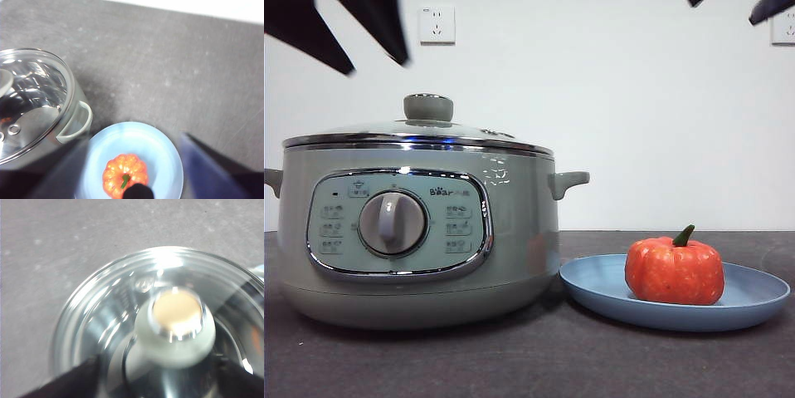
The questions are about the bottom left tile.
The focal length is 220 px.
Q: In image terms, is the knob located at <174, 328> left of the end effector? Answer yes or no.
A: no
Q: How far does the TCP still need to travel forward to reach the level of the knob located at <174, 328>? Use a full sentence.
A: Only counting the approach direction, the knob located at <174, 328> is forward of the fingertip plane by 0.026 meters.
